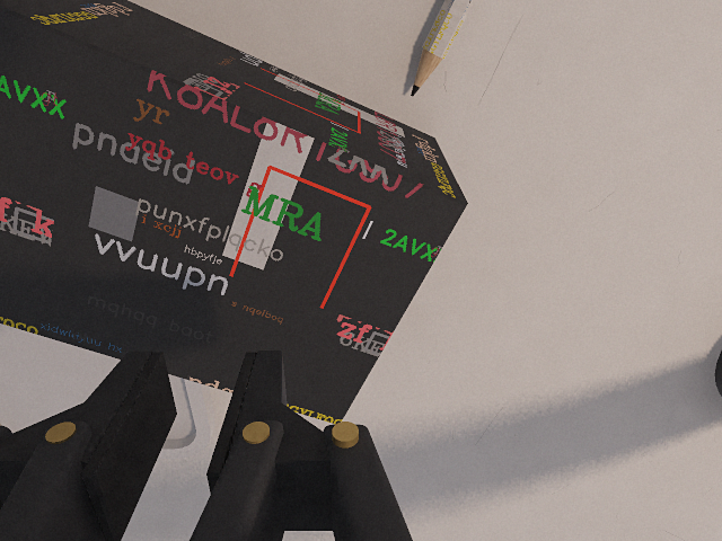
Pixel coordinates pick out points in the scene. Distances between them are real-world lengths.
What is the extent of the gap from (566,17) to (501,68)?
0.027m

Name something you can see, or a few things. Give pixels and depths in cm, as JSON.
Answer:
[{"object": "box", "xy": [204, 203], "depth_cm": 13.7}]

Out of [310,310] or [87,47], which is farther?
[310,310]

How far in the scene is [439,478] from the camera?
301 millimetres

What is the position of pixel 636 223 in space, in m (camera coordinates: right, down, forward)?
(0.120, -0.020, 0.217)

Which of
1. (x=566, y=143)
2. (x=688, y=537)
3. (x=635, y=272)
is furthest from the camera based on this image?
(x=688, y=537)

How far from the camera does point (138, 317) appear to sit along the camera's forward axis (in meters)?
0.156

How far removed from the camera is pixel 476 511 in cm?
31.7

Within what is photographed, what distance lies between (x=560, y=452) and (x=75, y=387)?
10.60 inches

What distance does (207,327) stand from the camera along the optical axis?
0.518 feet

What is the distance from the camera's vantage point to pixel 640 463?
0.969ft

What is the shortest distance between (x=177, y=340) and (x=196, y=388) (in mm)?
99

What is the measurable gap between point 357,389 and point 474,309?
9.0 cm

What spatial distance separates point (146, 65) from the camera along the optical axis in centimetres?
12.1

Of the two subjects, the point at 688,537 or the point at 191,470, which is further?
the point at 688,537

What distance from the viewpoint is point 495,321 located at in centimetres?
24.3

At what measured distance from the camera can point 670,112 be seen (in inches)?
7.62

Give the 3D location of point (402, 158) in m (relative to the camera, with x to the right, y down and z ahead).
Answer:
(0.012, -0.034, 0.149)
